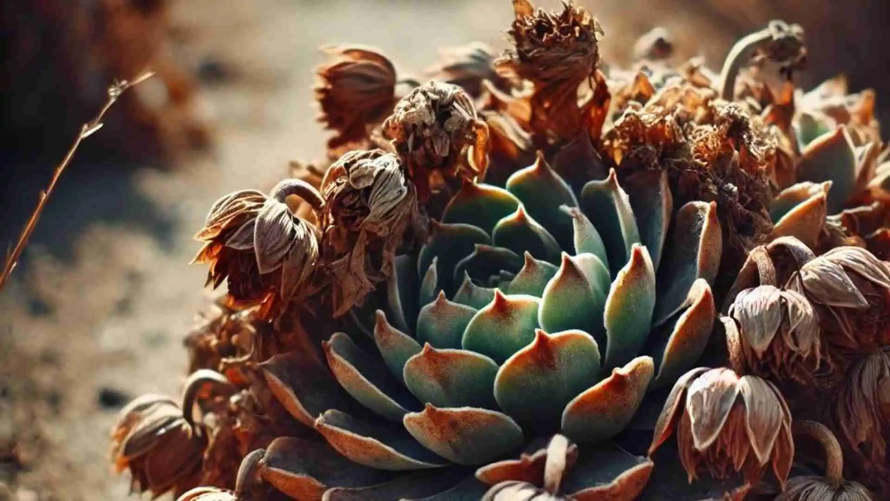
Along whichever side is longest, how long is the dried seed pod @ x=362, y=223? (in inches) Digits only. 1.3
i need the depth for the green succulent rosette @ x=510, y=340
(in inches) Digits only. 13.0
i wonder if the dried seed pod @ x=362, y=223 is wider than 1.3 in No.
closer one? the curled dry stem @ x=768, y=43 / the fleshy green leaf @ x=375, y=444 fleshy green leaf
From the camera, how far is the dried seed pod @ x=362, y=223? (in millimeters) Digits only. 332
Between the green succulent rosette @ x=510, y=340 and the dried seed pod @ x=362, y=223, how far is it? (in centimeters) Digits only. 3.7
